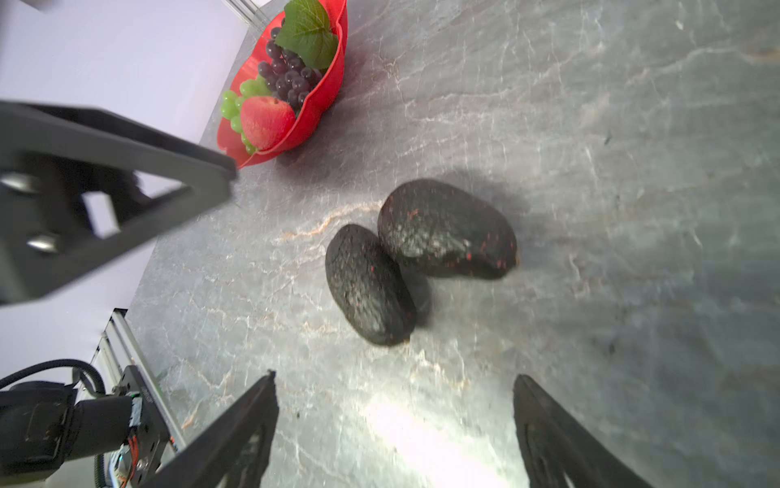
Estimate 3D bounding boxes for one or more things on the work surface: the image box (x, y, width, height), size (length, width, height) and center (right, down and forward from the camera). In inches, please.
- dark avocado: [378, 179, 140, 100], [3.1, 2.0, 2.2], [1.6, -0.1, 6.8] in

